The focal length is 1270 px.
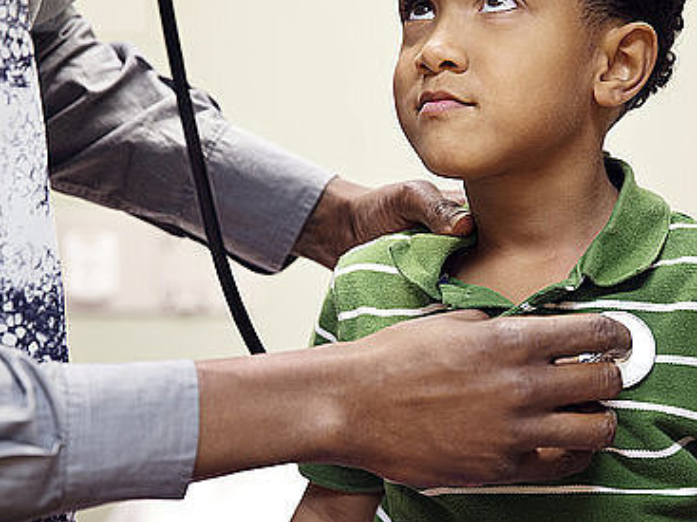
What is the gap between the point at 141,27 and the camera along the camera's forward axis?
239 cm

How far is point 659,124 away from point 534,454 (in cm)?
173

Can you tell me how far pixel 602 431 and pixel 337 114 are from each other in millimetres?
1676

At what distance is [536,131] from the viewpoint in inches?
36.8

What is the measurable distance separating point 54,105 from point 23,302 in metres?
0.38

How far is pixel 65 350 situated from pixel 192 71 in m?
1.56

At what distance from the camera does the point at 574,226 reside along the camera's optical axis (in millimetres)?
985

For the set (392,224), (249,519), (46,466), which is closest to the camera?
(46,466)

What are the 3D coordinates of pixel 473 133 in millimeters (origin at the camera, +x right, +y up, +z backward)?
(91, 93, -918)

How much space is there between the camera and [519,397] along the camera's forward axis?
785 mm

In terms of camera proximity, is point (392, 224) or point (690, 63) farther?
point (690, 63)

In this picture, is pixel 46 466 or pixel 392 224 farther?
pixel 392 224

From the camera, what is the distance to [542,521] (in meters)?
0.91

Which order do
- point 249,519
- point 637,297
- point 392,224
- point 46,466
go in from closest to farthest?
1. point 46,466
2. point 637,297
3. point 392,224
4. point 249,519

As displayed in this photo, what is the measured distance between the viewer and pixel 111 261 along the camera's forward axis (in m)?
2.44

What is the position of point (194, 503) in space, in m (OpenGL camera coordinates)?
(-0.26, -0.41, -2.16)

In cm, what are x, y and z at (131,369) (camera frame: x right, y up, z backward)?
(-13, -6, -76)

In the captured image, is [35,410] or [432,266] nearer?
[35,410]

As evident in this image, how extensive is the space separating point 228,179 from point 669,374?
55cm

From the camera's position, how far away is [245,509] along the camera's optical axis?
2127 millimetres

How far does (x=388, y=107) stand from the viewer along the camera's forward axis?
8.02 feet

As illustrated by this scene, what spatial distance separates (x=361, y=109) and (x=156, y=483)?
1744mm

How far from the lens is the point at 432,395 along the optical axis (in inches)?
30.5
